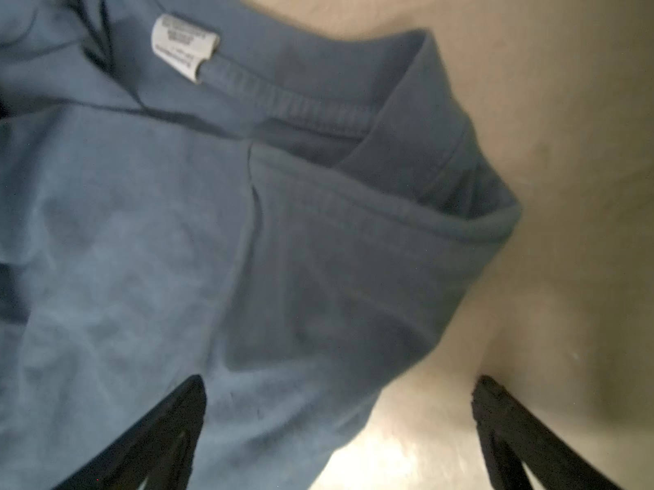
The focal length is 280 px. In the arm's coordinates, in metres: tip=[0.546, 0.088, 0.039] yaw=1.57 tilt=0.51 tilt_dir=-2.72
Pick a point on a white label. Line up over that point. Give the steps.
White label: pixel (183, 51)
Where the gripper would land: (343, 382)
Error right in the image ~ -0.061 m
Error up in the image ~ 0.122 m
Image right, in the arm's axes = (cos(yaw), sin(yaw)) = (cos(1.57), sin(1.57)) = (0.001, 1.000)
Image up, in the arm's axes = (-sin(yaw), cos(yaw)) = (-1.000, 0.001)
Move = error right * image right + error up * image up = -0.061 * (0.001, 1.000) + 0.122 * (-1.000, 0.001) = (-0.122, -0.061) m
Goal = tip + move = (0.546, 0.088) + (-0.122, -0.061) = (0.424, 0.027) m
Distance to move = sqrt((-0.122)**2 + (-0.061)**2) = 0.136 m
Lined up to begin with (within 0.02 m)? 0.136 >= 0.02, so no
